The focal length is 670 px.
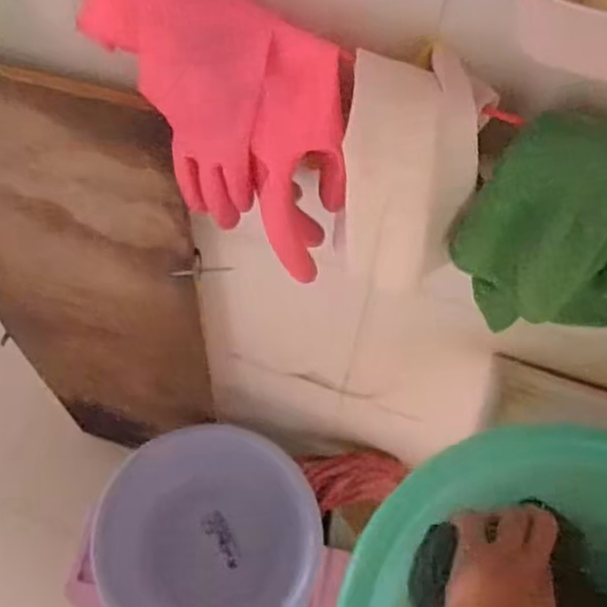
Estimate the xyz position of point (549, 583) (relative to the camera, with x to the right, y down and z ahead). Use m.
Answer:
(0.183, 0.209, 0.517)

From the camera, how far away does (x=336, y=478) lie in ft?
3.623

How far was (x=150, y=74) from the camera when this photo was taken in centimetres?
42.2

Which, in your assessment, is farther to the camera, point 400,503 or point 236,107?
point 400,503

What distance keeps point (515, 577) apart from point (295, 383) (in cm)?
53.1

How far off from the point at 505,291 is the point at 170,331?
47.6cm

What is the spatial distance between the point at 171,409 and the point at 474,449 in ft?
1.878

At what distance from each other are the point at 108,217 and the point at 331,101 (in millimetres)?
325

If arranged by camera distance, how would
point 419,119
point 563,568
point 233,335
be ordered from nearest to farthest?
point 419,119 → point 563,568 → point 233,335

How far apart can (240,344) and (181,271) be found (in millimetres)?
316

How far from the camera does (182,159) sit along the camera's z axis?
46.1 cm

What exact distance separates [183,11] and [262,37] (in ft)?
0.162

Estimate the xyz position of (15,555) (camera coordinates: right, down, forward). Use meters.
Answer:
(-0.713, 0.621, 1.618)

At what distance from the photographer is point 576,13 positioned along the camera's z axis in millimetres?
253

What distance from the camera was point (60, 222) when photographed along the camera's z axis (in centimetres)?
67.2

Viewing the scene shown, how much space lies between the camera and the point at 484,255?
1.410ft

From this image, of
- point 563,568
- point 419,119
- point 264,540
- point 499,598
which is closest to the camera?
point 419,119

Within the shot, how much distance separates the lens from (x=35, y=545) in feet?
5.513

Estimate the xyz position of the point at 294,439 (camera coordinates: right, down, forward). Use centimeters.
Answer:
(-1.7, 21.9, 108.0)

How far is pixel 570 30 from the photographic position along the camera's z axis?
0.258 metres

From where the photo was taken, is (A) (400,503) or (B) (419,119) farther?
(A) (400,503)

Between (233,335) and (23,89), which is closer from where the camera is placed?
(23,89)

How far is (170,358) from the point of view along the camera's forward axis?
88.6 centimetres
